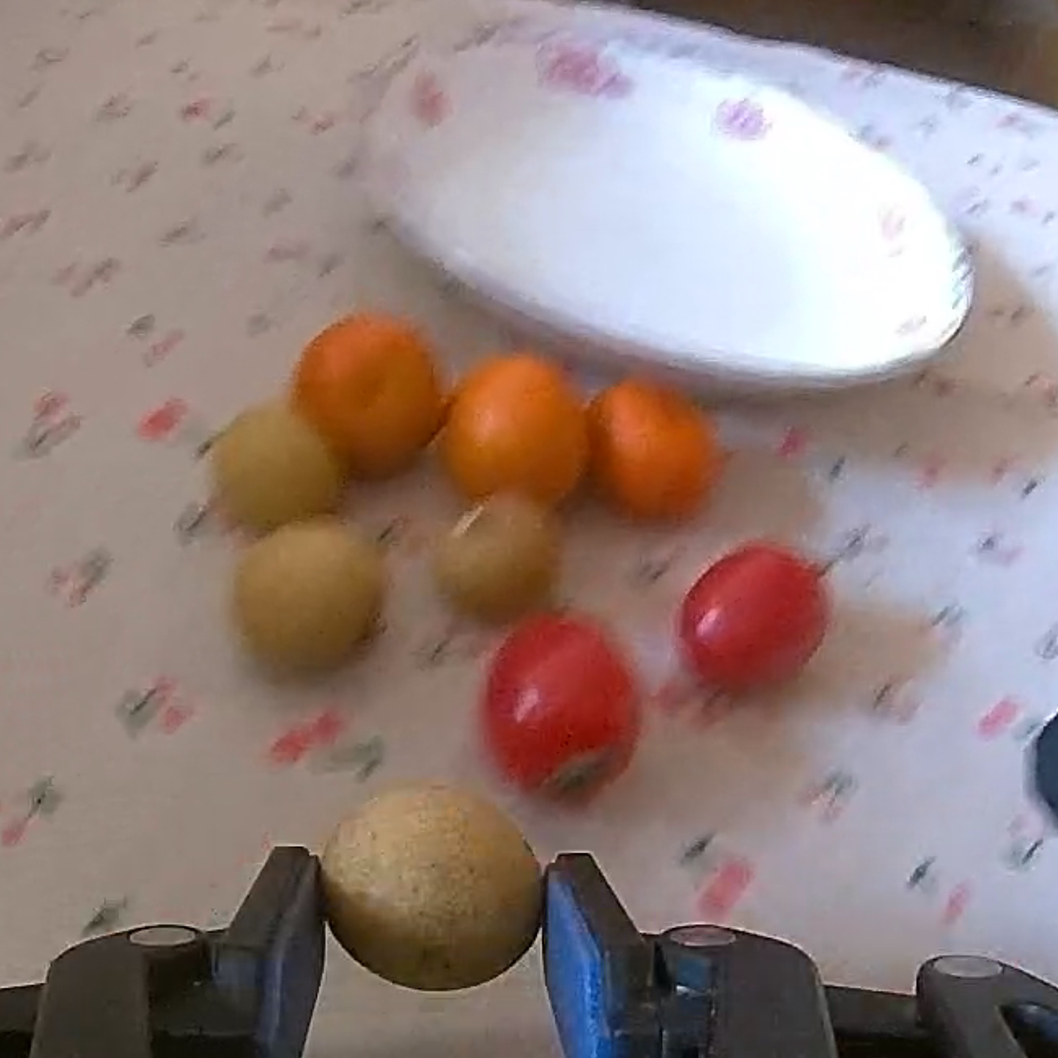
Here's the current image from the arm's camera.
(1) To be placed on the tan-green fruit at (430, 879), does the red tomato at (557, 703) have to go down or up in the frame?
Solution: Down
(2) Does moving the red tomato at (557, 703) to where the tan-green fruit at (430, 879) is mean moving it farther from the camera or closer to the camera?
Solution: Closer
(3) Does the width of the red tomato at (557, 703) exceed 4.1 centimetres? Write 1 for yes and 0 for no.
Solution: 0
